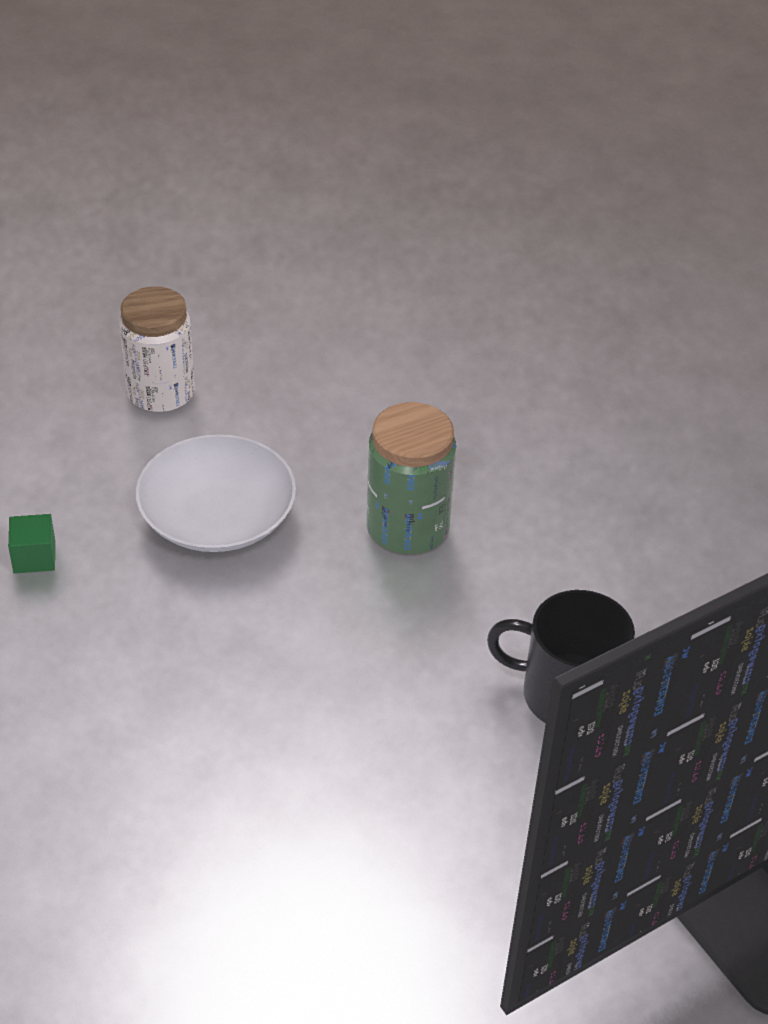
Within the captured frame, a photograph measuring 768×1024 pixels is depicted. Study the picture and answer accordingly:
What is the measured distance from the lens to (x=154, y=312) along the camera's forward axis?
163.7 centimetres

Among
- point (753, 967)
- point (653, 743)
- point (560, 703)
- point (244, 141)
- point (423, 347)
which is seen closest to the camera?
point (560, 703)

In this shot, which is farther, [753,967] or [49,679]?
[49,679]

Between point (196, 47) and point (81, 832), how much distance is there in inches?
47.19

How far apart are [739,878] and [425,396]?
0.657 m

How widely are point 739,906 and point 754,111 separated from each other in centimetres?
116.1

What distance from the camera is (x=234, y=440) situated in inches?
64.34

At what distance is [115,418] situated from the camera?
1698mm

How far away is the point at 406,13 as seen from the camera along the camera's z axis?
226.8 cm

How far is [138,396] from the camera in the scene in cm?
169.0

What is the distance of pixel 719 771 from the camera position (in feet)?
3.623

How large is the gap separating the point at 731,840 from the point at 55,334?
3.072 ft

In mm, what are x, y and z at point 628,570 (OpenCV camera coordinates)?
(228, 55, 1574)

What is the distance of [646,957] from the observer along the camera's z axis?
1295 millimetres

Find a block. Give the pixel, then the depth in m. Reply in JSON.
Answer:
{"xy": [31, 543], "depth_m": 1.524}

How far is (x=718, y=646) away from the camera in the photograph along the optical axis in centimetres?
98.4

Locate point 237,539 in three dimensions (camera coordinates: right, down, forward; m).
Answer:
(-0.137, 0.026, 1.580)

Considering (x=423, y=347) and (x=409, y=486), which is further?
(x=423, y=347)
